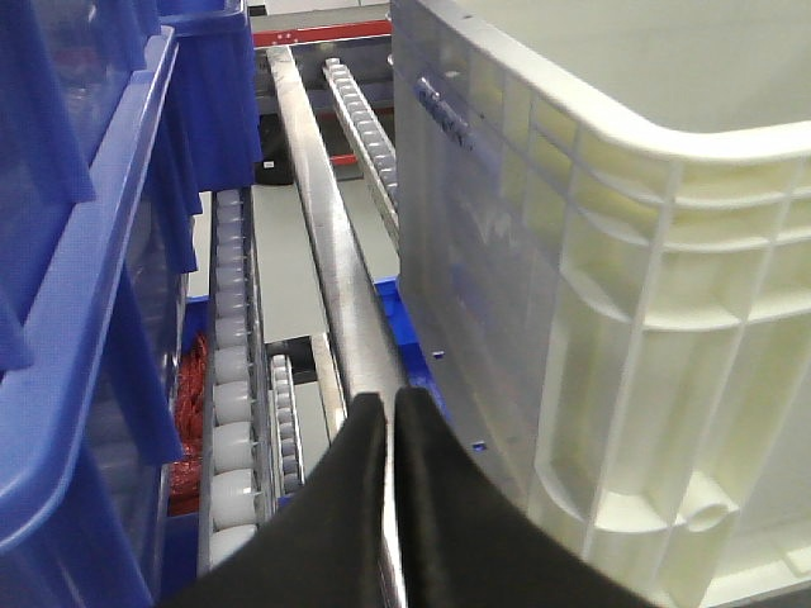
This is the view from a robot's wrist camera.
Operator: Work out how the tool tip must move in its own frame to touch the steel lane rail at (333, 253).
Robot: Left: 0.036 m; down: 0.082 m; forward: 0.334 m.
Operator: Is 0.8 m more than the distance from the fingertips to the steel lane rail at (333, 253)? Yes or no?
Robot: Yes.
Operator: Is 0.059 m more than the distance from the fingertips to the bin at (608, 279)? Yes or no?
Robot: No.
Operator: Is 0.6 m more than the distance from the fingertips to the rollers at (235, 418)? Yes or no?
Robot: Yes.
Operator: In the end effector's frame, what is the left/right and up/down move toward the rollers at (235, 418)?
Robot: Left: 0.092 m; down: 0.153 m.
